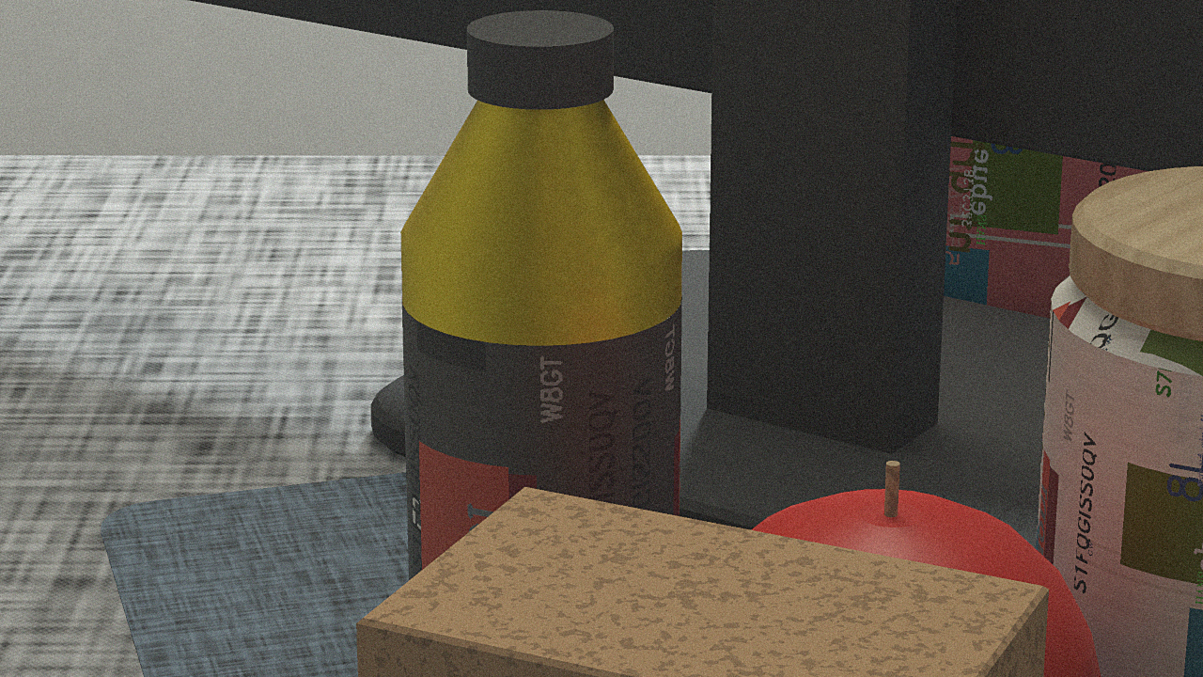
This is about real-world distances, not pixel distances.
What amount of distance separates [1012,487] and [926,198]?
0.074 metres

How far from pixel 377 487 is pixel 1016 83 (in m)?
0.189

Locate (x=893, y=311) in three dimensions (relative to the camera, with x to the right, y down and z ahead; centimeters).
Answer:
(7.2, -0.7, 69.2)

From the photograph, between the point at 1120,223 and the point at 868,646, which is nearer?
the point at 868,646

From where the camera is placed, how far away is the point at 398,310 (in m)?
0.835

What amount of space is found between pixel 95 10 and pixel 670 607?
3.337m

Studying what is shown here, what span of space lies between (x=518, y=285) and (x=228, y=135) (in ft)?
10.586

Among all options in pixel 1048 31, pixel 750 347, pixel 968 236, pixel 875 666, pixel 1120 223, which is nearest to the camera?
pixel 875 666

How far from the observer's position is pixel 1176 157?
0.666m

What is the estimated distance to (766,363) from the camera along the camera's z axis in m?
0.718

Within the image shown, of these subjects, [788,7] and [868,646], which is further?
[788,7]

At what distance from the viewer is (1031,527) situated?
66.2cm

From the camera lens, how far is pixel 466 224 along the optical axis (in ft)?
1.848

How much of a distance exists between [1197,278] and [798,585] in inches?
5.07

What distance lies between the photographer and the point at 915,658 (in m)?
0.410

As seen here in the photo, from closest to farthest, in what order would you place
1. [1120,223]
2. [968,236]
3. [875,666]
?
[875,666] → [1120,223] → [968,236]

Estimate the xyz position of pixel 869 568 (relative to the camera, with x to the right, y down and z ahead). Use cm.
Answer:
(4.2, 3.6, 43.9)

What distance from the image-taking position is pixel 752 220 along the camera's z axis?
2.322 ft

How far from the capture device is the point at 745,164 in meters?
0.704

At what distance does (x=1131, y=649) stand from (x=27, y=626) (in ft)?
0.824

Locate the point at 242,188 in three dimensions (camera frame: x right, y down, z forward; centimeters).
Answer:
(-12.2, -5.1, 94.9)

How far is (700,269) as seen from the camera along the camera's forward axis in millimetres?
838
